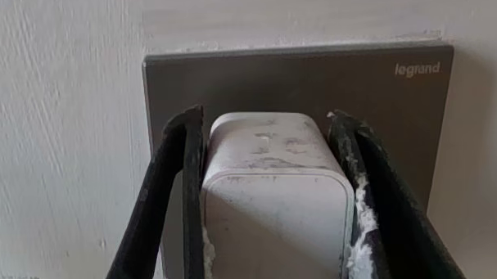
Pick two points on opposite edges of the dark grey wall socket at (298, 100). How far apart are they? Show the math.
Physical size ≈ 8.7 cm
Edge pixels: (143, 74), (441, 125)
Size in the image = √((441 - 143)² + (125 - 74)²) = 302 px
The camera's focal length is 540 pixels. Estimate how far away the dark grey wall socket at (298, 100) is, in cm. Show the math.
Depth = focal length × physical size / size in the image = 540 × 8.7 / 302 = 15.6 cm
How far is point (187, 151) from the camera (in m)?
0.110
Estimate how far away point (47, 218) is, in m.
0.170
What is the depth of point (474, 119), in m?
0.161
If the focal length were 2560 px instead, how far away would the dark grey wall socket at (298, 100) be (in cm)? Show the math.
Depth = focal length × physical size / size in the image = 2560 × 8.7 / 302 = 73.7 cm
